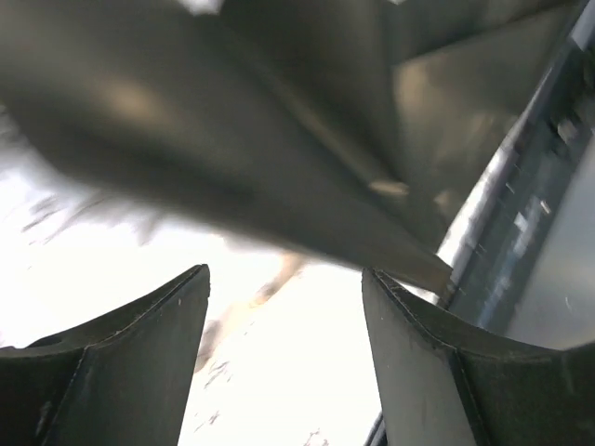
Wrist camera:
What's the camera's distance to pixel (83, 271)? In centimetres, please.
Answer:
Approx. 22.6cm
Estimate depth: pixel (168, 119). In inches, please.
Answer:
Approx. 9.2in
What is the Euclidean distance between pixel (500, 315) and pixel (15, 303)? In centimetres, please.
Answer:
Approx. 50.2cm
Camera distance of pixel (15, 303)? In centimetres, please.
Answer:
Approx. 21.1cm
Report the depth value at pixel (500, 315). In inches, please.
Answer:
Approx. 18.4in
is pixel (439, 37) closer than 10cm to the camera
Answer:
Nope
